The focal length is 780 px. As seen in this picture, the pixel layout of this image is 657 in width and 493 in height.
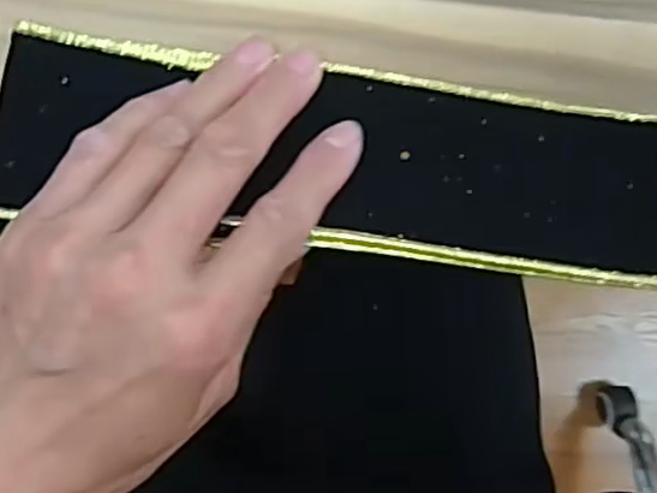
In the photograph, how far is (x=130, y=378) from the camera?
20.4 centimetres

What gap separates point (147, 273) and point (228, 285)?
0.070 ft

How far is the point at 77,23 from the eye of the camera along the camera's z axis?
0.825ft

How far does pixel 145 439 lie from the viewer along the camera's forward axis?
0.215 m

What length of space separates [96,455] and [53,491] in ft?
0.059

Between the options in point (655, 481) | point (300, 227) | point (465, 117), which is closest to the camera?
point (300, 227)

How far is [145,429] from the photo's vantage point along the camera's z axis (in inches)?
8.37

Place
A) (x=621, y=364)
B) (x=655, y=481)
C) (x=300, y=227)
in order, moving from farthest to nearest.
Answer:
(x=621, y=364) > (x=655, y=481) > (x=300, y=227)

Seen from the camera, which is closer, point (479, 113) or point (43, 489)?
point (43, 489)

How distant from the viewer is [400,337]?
1.730 ft

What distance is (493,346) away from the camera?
52.3cm

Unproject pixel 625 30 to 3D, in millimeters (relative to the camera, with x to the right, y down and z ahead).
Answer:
(109, -79, 281)

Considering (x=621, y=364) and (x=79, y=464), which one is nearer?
(x=79, y=464)

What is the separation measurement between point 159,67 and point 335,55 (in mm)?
57

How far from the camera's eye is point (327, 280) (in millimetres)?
524

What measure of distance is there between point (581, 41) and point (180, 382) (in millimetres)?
185

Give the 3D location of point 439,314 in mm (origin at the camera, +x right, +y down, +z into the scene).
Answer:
(76, 46, 529)

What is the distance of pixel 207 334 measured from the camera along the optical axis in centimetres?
19.9

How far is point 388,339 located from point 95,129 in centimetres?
33.4

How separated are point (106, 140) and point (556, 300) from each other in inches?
38.90

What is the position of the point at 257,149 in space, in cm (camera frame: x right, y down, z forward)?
(-2.1, -2.8, 22.7)

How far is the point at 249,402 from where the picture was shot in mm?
507

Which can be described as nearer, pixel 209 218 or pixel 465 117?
pixel 209 218
